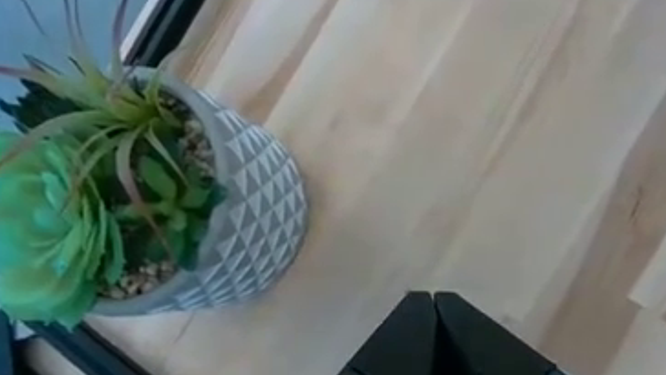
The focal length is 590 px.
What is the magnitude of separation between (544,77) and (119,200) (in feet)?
0.867

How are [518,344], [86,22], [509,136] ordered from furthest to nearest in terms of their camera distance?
[86,22] → [509,136] → [518,344]

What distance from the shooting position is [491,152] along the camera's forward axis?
1.251 ft

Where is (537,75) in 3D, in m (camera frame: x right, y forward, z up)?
(0.133, 0.379, 0.073)

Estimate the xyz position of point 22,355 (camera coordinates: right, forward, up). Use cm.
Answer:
(-23.8, 47.1, -13.1)

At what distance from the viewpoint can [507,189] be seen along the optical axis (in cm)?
37.4

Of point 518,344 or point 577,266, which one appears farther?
point 577,266

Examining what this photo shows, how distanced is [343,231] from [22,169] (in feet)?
0.634

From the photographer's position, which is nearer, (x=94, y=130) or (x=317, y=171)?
(x=94, y=130)

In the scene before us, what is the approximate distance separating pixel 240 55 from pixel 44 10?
165.6 centimetres

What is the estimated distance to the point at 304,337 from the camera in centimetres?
40.3

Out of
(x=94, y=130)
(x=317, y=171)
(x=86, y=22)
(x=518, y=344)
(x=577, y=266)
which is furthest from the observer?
(x=86, y=22)

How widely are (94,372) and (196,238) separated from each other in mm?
212

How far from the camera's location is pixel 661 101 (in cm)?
35.2

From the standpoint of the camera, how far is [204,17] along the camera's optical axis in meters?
0.467

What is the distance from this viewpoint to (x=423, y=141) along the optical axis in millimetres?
397

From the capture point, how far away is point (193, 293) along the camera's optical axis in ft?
1.037

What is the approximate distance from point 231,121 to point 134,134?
0.196 feet

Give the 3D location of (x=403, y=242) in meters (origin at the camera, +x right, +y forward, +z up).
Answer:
(0.047, 0.391, -0.037)

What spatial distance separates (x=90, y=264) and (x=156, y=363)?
0.578 feet

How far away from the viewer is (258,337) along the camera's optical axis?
1.359 ft

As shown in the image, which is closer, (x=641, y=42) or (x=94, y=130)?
(x=94, y=130)

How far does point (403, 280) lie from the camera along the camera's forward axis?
0.387m
